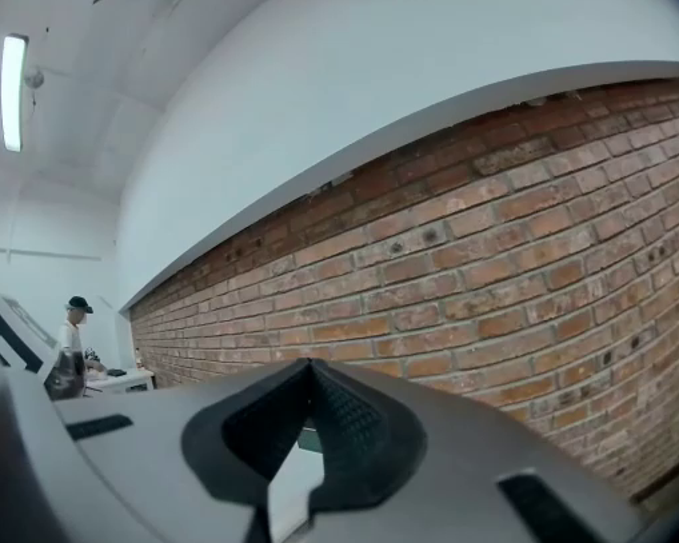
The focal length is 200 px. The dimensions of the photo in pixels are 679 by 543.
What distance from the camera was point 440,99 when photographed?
0.320 m

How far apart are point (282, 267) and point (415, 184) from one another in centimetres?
46.9

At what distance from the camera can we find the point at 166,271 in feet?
2.786

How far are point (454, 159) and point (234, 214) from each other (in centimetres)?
64.0

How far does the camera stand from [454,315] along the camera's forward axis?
44.3cm

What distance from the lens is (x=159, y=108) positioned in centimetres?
115.1

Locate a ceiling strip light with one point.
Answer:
(15, 92)

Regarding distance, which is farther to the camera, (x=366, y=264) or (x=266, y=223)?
(x=266, y=223)

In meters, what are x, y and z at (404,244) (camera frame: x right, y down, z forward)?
(0.162, -0.065, 0.493)

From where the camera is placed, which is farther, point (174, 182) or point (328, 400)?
point (174, 182)

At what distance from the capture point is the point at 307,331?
60.1cm

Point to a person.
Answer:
(71, 334)

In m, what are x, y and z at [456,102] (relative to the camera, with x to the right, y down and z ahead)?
(0.261, -0.348, 0.324)

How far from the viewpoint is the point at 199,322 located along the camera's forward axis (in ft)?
2.880

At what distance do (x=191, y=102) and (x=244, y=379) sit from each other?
1.684m

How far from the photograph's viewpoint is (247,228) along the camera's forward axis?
28.77 inches

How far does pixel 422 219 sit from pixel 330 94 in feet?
1.338

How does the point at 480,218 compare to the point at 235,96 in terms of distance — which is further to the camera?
the point at 235,96

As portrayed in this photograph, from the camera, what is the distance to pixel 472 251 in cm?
42.9
